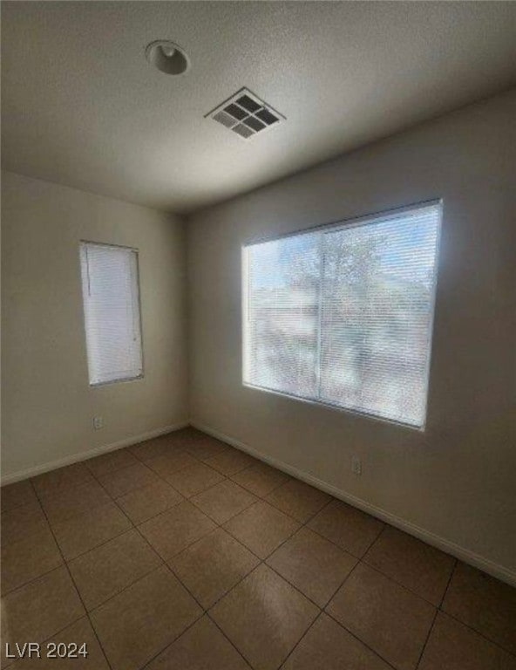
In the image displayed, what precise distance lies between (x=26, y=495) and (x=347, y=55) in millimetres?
3590

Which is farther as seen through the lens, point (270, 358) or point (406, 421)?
point (270, 358)

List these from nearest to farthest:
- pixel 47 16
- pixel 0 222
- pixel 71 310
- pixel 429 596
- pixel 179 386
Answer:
1. pixel 47 16
2. pixel 429 596
3. pixel 0 222
4. pixel 71 310
5. pixel 179 386

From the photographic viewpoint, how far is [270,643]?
50.7 inches

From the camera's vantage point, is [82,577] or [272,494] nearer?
[82,577]

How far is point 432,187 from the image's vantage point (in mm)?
1729

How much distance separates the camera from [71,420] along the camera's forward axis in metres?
2.79

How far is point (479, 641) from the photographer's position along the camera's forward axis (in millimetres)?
1299

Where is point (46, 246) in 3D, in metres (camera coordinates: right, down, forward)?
(-1.90, -0.79, 2.54)

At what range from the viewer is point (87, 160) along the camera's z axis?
2152 mm

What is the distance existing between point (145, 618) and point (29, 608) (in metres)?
0.60

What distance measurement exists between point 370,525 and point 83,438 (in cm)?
273

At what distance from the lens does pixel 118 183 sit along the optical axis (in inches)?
102

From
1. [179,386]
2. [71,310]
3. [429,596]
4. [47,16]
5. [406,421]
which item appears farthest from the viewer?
[179,386]

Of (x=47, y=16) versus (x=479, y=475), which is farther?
(x=479, y=475)

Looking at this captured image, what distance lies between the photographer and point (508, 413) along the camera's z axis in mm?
1538

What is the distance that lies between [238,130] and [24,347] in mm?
2465

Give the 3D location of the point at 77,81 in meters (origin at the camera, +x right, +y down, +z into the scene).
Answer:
(-0.90, -1.26, 1.41)

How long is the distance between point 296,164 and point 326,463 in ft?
7.97

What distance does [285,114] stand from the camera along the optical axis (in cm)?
166

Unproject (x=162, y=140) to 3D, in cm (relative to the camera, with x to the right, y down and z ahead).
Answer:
(-64, -131, 190)

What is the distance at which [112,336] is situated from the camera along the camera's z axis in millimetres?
3053

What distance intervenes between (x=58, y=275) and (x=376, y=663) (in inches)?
133
